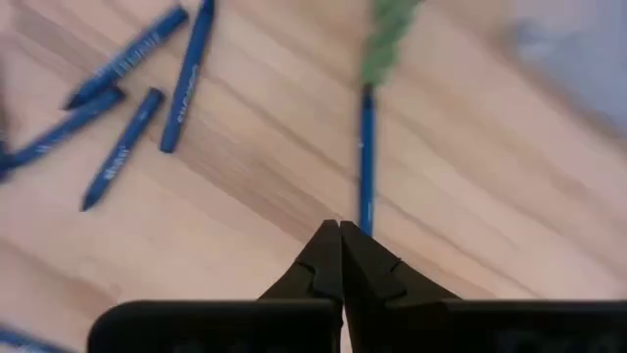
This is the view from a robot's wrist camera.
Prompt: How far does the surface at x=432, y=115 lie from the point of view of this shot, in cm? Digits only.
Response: 17.2

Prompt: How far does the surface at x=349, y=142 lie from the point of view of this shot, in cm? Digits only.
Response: 17.8

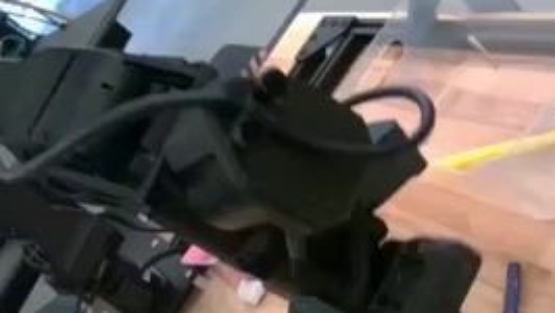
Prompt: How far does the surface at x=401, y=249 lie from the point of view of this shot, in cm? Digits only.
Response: 34.4

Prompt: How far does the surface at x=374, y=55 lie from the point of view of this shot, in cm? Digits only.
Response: 71.9

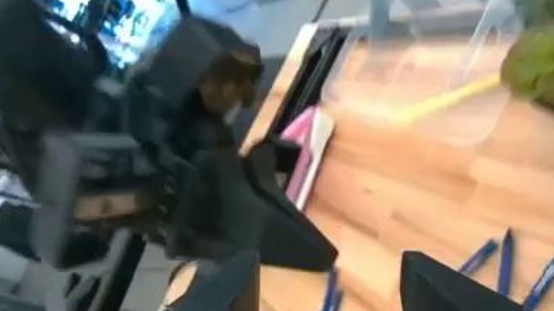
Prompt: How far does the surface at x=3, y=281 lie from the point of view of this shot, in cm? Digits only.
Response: 469.1

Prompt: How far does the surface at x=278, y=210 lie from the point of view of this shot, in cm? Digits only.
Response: 22.1

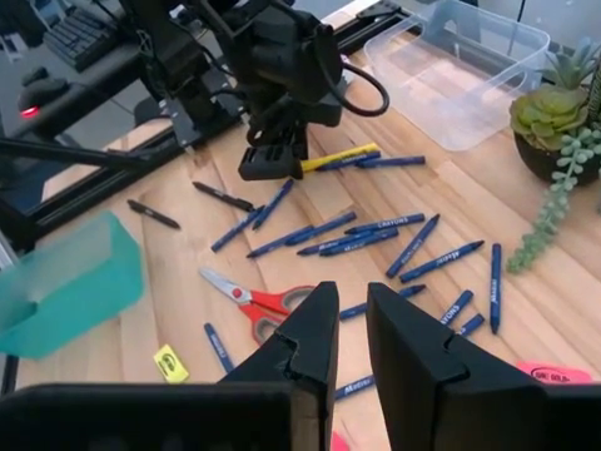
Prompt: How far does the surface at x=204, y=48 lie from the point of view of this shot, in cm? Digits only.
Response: 61.5

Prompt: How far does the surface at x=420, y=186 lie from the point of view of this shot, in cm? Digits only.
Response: 45.8

